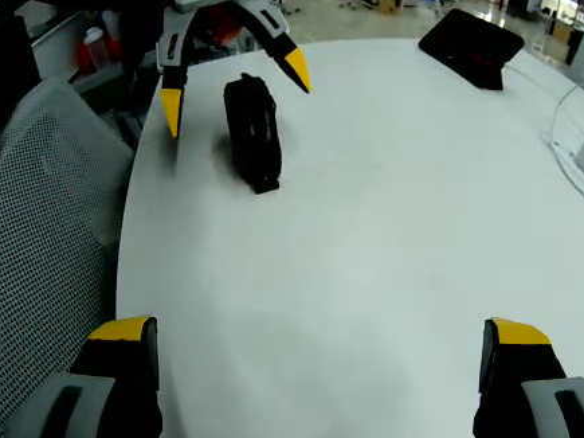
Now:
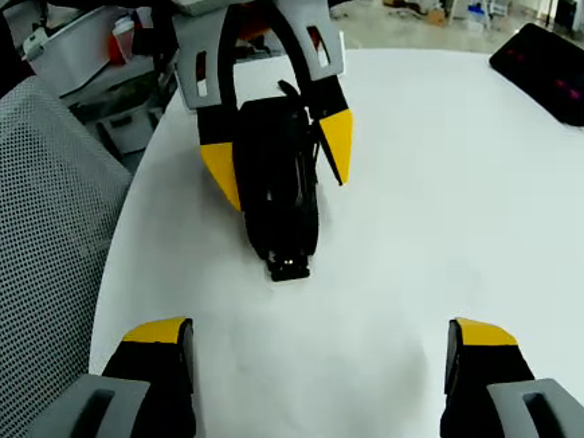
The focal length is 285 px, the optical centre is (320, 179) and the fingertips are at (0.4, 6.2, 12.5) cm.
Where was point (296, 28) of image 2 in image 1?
[254, 13]
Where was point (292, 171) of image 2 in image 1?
[264, 118]
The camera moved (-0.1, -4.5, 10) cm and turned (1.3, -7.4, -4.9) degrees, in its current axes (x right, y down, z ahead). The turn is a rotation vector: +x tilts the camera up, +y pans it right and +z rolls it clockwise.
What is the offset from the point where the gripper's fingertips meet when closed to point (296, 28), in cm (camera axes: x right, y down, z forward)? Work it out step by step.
In image 1: (254, 13)
Lens distortion: too large to triangulate
Depth ≈ 15.0 cm
Right of the camera ≈ -1.4 cm
Down from the camera ≈ -8.8 cm
Offset = (right, down, depth) − fingertips = (-1.4, -8.8, 15.0) − (0.4, 6.2, 12.5) = (-1.8, -15.0, 2.5) cm
Is that point where the fingertips would close? no
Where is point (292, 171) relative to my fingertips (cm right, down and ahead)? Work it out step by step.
In image 1: (264, 118)
Lens distortion: small
Corrected for the turn = (264, 118) rotated by (-1.3, 7.4, 4.9) degrees = (307, 123)
Disparity in y = 123 − 171 = -48 px
Pixels from centre = 123 − 179 = -56 px
Depth = (focal length × move down − pixels from centre × move ahead) ÷ disparity = (285 × (-4.5) − (-56) × 10) ÷ (-48) = (-1282.5 − (-560)) ÷ (-48) = -722.5 ÷ (-48) = 15.1 cm
Right of the camera = (x − centre x) × depth ÷ focal length = (292 − 320) × 15.1 ÷ 285 = -1.5 cm
Down from the camera = (y − centre y) × depth ÷ focal length = (171 − 179) × 15.1 ÷ 285 = -0.4 cm
Offset = (right, down, depth) − fingertips = (-1.5, -0.4, 15.1) − (0.4, 6.2, 12.5) = (-1.9, -6.6, 2.6) cm
Is that point where the fingertips would close? no
